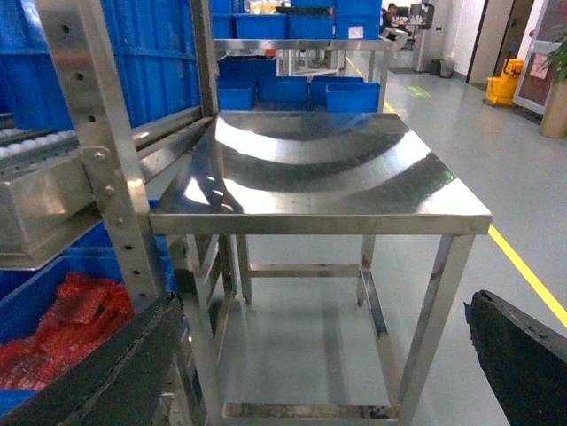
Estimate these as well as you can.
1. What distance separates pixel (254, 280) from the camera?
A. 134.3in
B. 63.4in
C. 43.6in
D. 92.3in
B.
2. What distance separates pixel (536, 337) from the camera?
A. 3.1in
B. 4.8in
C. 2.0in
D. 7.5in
A.
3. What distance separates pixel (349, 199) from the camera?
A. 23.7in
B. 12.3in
A.
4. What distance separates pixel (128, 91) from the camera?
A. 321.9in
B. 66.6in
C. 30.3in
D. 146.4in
C.
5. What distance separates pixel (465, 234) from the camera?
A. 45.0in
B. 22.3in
B.
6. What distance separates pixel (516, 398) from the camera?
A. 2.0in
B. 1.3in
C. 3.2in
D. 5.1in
C.
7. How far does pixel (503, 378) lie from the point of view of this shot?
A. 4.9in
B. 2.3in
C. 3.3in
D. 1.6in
C.
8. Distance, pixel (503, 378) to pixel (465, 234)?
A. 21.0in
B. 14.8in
A.
